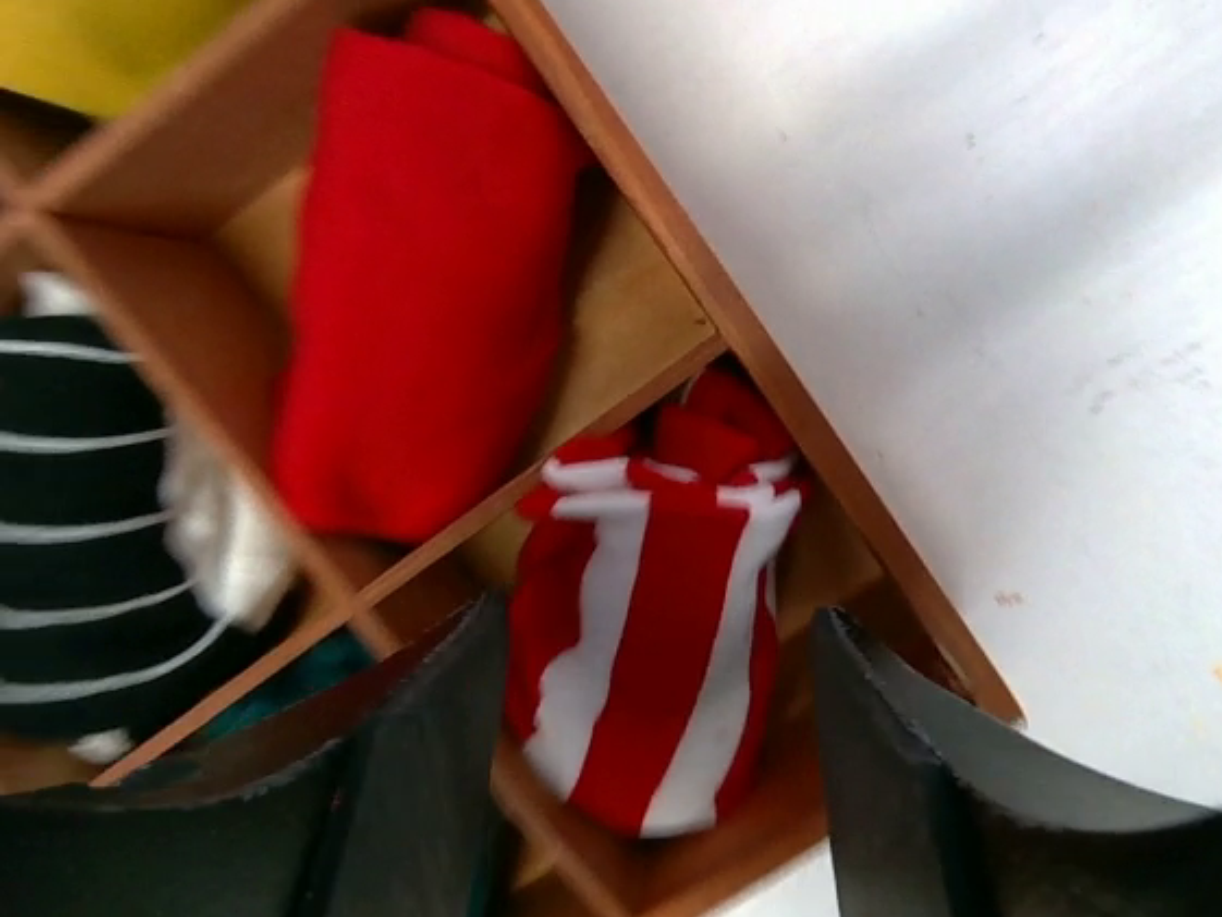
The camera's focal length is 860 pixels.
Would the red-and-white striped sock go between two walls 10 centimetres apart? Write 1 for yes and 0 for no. 1
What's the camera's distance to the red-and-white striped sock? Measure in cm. 16.1
